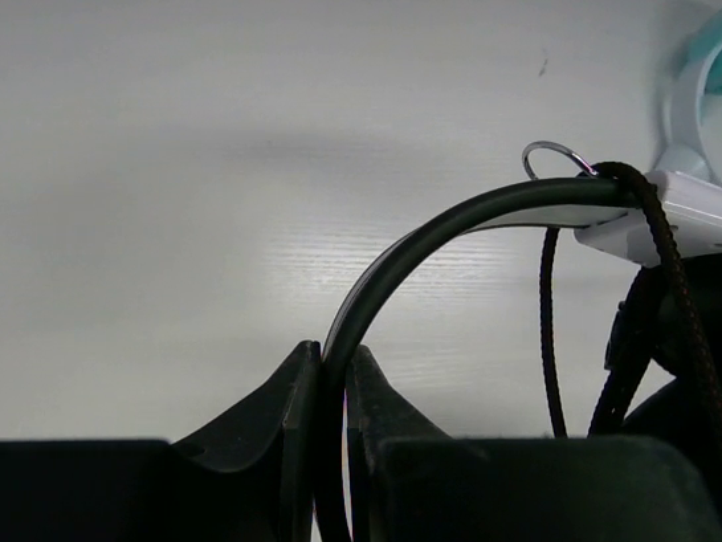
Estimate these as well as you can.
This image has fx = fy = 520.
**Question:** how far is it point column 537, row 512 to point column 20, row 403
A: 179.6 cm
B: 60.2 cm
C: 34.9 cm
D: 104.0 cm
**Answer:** C

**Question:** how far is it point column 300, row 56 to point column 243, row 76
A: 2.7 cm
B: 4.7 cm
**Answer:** B

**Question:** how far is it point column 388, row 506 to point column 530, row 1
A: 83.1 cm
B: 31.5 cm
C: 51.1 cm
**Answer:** C

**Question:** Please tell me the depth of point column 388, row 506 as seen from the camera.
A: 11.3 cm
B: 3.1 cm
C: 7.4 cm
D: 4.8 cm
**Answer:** B

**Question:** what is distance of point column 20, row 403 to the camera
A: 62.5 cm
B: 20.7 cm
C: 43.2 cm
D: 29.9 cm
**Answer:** D

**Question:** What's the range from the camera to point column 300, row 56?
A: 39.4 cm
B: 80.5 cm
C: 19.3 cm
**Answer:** A

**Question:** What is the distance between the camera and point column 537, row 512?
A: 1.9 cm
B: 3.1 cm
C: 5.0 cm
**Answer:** B

